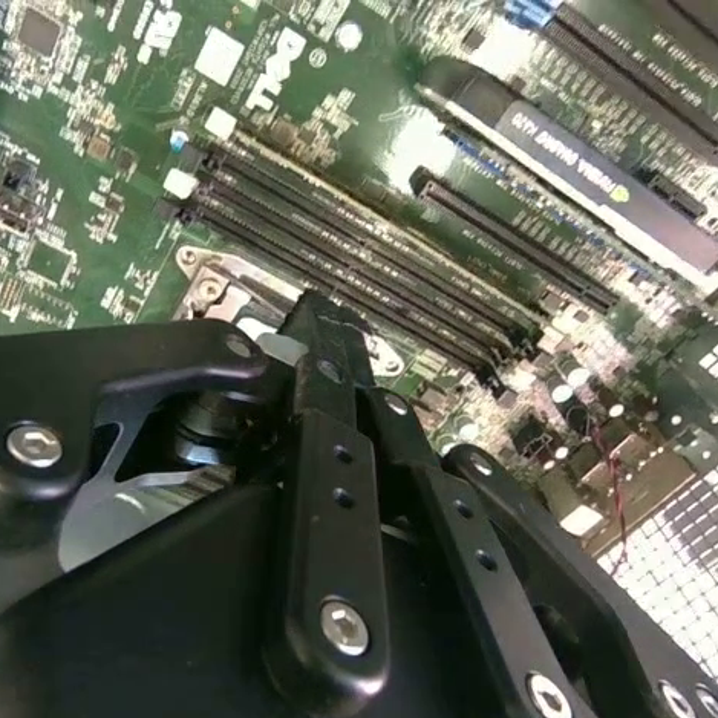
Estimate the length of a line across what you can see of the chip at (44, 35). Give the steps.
Actual size ≈ 1.2 cm
Edges: (22, 24), (57, 42)
Apparent size = √((57 - 22)² + (42 - 24)²) = 39 px
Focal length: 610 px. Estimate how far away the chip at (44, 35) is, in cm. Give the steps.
Distance from the camera = focal length · actual size / apparent size = 610 · 1.2 / 39 = 18.8 cm
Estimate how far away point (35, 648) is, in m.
0.053
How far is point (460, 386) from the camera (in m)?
0.257
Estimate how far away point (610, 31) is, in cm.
18.5
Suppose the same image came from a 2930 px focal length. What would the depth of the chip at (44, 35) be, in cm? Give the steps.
Distance from the camera = focal length · actual size / apparent size = 2930 · 1.2 / 39 = 90.2 cm
